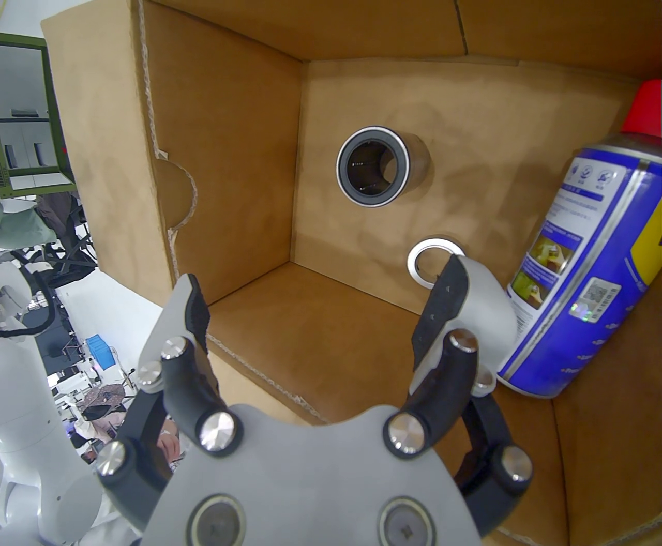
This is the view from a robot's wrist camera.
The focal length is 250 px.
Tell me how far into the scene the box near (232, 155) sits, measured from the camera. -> Its depth is about 205 millimetres.
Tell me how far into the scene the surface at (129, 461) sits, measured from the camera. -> Its depth is about 59 millimetres.
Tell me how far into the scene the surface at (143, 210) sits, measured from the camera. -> Its depth is about 183 millimetres.
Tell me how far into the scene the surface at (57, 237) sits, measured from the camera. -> Its depth is about 1969 millimetres.
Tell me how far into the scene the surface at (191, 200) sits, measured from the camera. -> Its depth is about 192 millimetres.
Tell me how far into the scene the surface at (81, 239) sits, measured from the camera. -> Its depth is about 2085 millimetres.
